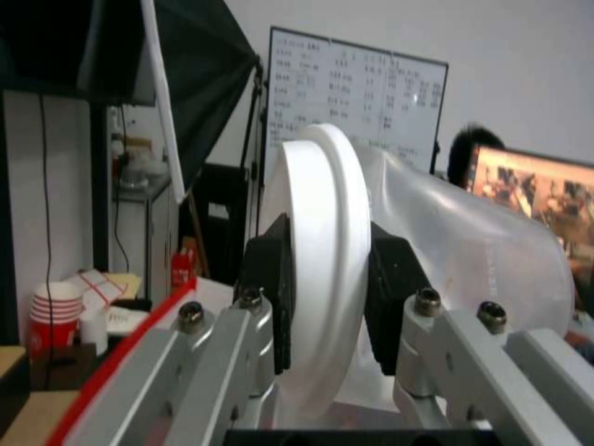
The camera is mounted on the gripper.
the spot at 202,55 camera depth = 100.7 centimeters
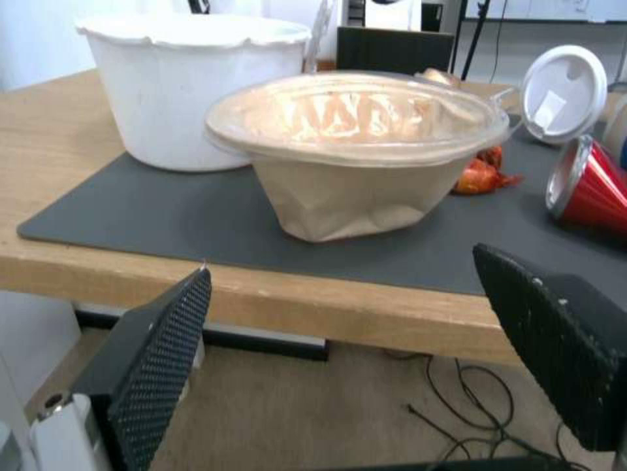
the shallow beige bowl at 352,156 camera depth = 15.6 centimeters
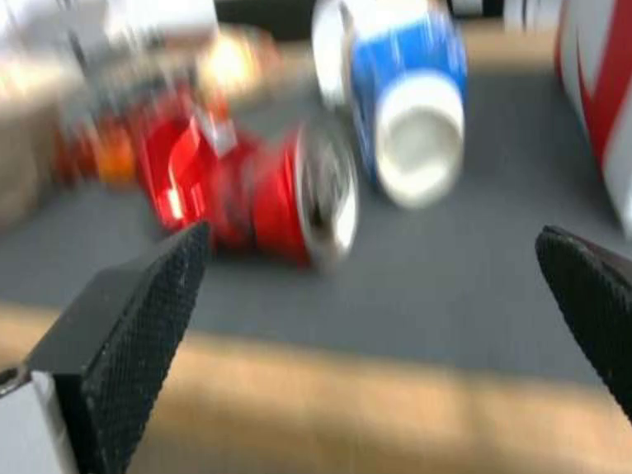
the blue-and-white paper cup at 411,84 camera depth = 22.7 centimeters
